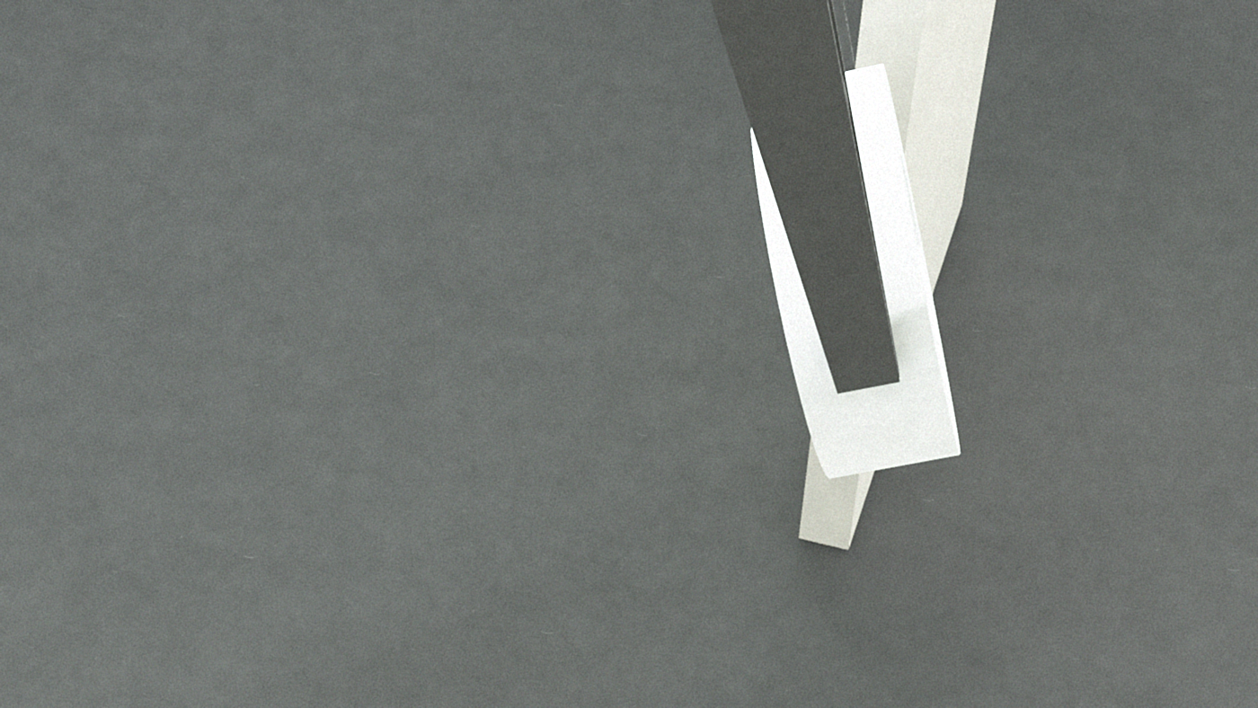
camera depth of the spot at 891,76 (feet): 5
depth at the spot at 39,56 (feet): 8
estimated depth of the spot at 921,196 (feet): 6
